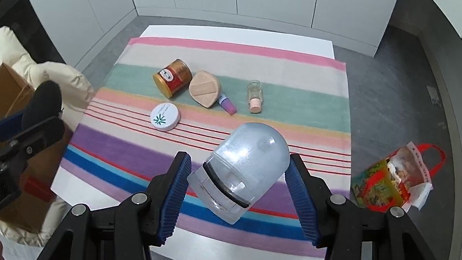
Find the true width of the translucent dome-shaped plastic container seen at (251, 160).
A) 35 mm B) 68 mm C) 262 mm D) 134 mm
A)
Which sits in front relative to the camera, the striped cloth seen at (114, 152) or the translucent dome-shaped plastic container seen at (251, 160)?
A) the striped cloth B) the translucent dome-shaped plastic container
B)
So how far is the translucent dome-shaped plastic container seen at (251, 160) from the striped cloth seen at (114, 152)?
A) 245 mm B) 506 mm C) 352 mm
C)
